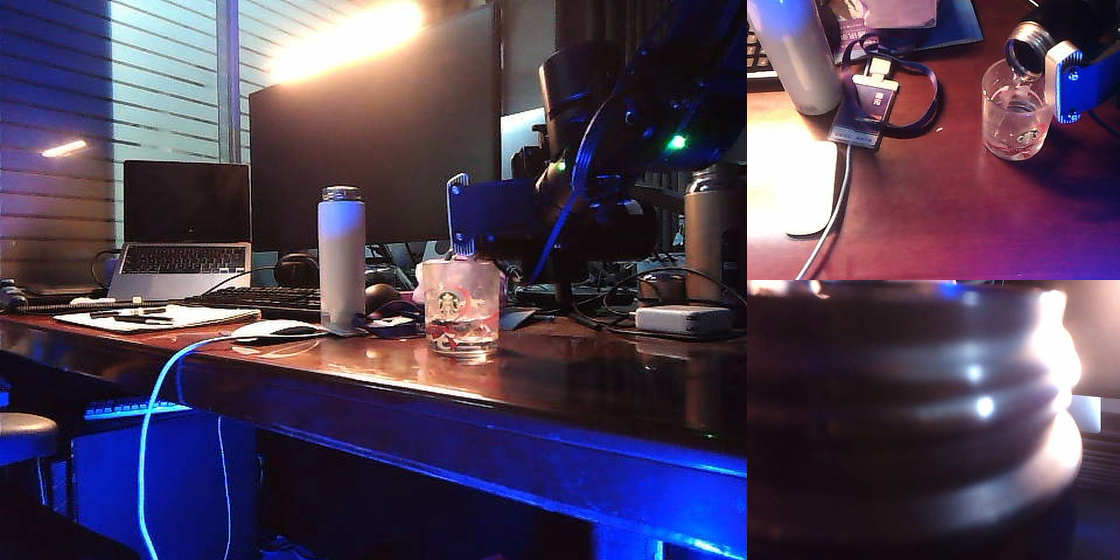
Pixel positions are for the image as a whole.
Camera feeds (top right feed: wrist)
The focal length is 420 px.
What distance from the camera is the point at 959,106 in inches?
20.55

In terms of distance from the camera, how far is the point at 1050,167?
0.467 m

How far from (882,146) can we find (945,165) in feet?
0.259

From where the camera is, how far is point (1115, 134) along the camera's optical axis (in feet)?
1.599

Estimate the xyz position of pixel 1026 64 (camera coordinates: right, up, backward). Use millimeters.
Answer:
(90, 74, -404)

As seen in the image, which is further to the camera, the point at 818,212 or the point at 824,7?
the point at 824,7

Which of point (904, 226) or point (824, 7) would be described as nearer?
point (904, 226)

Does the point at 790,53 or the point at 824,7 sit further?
the point at 824,7

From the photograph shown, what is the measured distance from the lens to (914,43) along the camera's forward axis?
1.865 feet

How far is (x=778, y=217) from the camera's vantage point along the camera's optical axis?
17.84 inches

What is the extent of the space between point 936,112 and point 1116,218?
237mm

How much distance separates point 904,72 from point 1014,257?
10.96 inches

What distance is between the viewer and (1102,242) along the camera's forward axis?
417 millimetres

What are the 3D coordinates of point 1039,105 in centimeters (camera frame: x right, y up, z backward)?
(11.3, 3.7, -43.9)

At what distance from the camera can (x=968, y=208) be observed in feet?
1.462

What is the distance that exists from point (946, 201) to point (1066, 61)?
198mm

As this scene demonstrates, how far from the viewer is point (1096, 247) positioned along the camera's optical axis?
16.33 inches
